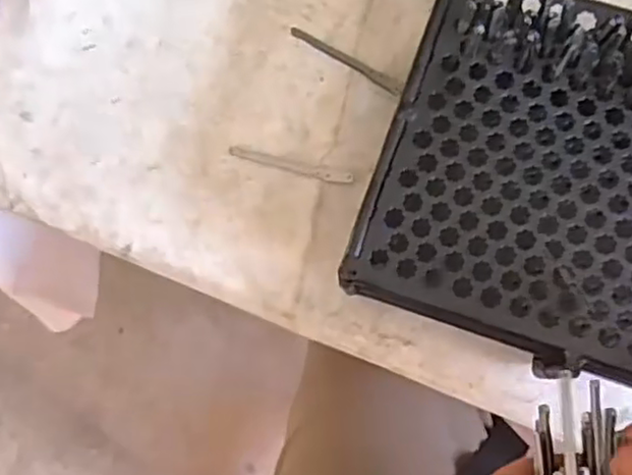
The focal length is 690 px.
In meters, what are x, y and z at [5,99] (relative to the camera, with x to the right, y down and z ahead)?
(-0.167, -0.074, 0.380)

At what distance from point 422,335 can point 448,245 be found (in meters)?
0.071

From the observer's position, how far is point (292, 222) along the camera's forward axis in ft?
1.143

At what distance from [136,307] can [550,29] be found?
32.33 inches

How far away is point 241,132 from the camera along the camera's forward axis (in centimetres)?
36.2

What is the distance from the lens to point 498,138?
11.12 inches

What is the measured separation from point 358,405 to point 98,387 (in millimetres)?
641

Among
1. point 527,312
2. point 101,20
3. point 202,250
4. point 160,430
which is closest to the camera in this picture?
point 527,312

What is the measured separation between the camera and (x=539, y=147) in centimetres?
28.1

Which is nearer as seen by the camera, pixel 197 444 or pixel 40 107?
pixel 40 107

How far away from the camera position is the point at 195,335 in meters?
1.013

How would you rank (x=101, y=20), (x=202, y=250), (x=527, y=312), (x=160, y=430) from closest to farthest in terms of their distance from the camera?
(x=527, y=312) → (x=202, y=250) → (x=101, y=20) → (x=160, y=430)

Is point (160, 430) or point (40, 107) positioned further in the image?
point (160, 430)

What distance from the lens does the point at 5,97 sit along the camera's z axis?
38.1 cm

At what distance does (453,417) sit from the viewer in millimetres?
421

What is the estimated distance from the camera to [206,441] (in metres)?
0.973

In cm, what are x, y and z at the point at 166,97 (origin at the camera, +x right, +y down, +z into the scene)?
(-7.9, -7.3, 37.1)

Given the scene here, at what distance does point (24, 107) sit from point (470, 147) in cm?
24.2

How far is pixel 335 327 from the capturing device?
1.112ft

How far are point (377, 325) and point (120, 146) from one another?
0.164 metres

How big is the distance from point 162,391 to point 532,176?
0.805 metres

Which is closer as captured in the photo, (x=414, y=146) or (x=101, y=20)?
(x=414, y=146)

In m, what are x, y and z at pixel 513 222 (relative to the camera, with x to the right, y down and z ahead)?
(0.079, -0.006, 0.274)
